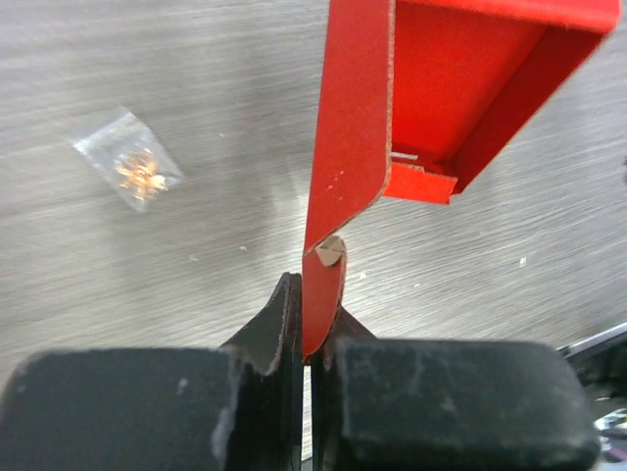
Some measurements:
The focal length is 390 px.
- Estimate the actual length of the small plastic bag at (122,149). Answer in metres. Tell me briefly.
- Around 0.058 m long.
